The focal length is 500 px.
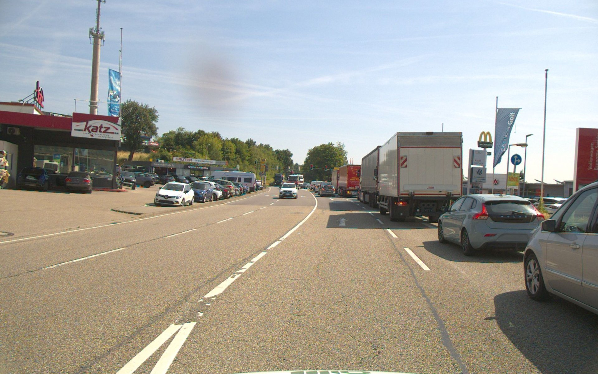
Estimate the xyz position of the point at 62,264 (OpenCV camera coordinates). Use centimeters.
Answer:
(-465, 147, 968)

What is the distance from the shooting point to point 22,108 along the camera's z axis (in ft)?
120

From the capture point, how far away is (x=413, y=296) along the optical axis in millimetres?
7108

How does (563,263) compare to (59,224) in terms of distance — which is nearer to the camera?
(563,263)

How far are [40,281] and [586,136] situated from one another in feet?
74.2

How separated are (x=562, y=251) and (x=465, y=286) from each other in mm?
1959

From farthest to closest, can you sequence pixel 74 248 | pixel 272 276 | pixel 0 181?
pixel 0 181, pixel 74 248, pixel 272 276

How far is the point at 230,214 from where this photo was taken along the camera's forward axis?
86.6ft

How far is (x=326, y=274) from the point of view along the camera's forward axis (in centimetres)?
891

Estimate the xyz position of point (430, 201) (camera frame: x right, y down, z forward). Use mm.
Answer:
(5670, 733, 22464)

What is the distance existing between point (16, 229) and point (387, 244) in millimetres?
11478

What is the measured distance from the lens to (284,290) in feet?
24.3

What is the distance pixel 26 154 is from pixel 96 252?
30221 mm

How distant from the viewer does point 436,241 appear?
14.8 meters

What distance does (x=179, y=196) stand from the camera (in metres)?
31.6

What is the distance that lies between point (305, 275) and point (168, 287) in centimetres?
238

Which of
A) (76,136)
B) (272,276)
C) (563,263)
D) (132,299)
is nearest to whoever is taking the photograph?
(563,263)

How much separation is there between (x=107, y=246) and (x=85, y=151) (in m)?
28.6

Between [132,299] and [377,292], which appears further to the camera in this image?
[377,292]

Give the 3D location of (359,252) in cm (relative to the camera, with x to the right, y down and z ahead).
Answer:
(131, 154, 1186)

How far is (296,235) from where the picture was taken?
1576 cm

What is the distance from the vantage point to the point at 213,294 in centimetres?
709

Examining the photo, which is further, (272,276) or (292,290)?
(272,276)
